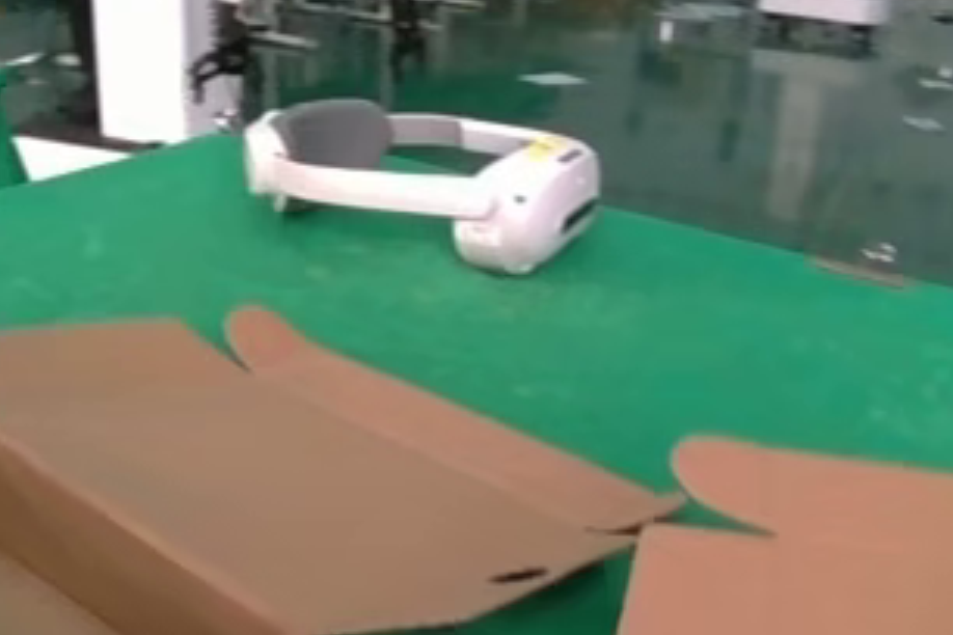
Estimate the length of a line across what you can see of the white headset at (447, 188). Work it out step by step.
Real size: about 24.1 cm
Edge pixels: (246, 153), (593, 214)
Size in pixels = sqrt((593 - 246)^2 + (214 - 153)^2) = 352 px
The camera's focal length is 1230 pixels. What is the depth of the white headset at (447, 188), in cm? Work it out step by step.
Distance from the camera = focal length * real size / size in pixels = 1230 * 24.1 / 352 = 84.2 cm
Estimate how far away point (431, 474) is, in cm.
56.7
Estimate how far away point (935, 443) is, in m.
0.634
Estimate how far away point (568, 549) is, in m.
0.506
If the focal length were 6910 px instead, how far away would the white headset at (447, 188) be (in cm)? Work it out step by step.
Distance from the camera = focal length * real size / size in pixels = 6910 * 24.1 / 352 = 473.1 cm
